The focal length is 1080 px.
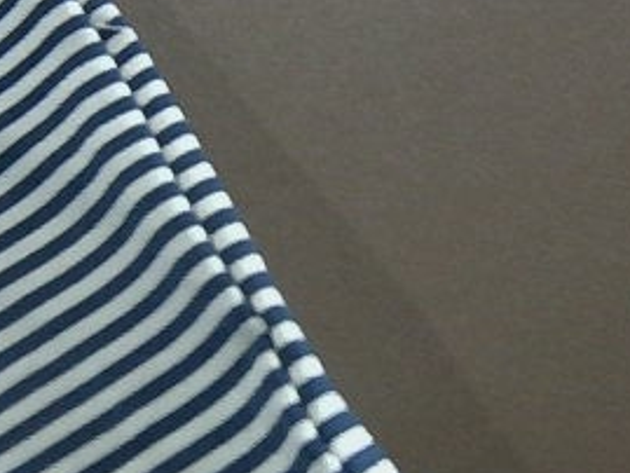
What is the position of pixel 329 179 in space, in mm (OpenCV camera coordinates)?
(2, -10, 187)

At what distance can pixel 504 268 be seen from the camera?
0.178m

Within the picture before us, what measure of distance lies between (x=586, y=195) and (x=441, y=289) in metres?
0.029

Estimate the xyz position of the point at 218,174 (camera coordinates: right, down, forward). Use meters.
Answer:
(-0.017, -0.011, 0.192)

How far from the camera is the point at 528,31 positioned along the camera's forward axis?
184 millimetres

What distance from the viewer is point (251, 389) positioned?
0.181 m

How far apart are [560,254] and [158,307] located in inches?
2.70

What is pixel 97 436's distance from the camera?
0.187 meters

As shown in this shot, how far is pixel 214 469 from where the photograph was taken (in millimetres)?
180

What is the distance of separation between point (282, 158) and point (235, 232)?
15mm

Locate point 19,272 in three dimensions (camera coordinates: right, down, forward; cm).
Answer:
(-5.2, 0.6, 19.6)

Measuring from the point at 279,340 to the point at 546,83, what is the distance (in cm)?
6.3

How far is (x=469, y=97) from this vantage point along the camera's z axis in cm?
18.4

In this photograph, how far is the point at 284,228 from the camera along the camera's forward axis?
187mm

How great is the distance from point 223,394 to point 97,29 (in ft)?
0.236

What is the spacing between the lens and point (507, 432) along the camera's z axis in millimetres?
173

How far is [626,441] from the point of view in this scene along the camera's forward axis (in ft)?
0.554

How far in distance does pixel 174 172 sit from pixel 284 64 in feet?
0.090
